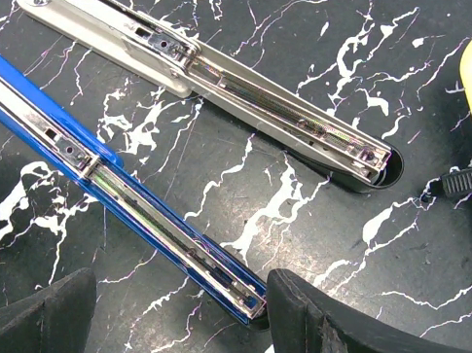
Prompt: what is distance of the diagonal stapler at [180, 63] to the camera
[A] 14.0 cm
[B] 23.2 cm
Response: [B] 23.2 cm

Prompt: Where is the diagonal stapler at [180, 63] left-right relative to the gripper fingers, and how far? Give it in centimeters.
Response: Left by 0.3 cm

